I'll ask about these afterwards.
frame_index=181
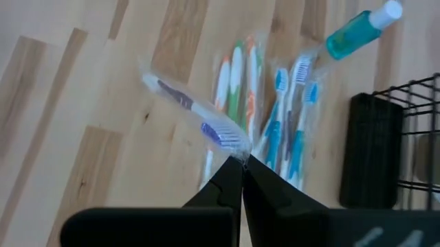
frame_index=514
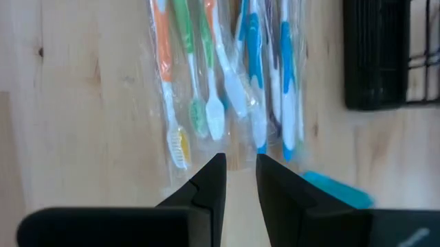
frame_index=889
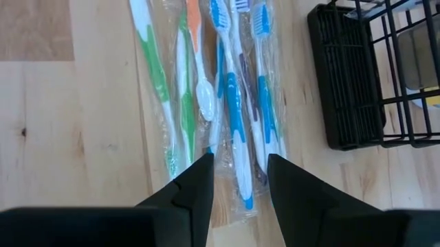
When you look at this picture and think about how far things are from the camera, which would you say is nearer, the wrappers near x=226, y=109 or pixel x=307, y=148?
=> The wrappers near x=226, y=109.
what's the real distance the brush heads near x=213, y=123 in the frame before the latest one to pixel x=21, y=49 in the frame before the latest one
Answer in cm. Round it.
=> 14cm.
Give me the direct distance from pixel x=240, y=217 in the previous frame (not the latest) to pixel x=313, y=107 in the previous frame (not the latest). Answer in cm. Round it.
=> 13cm.
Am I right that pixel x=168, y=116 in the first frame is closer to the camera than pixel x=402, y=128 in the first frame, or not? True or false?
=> True.
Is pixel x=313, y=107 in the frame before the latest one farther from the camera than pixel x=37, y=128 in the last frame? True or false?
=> True.
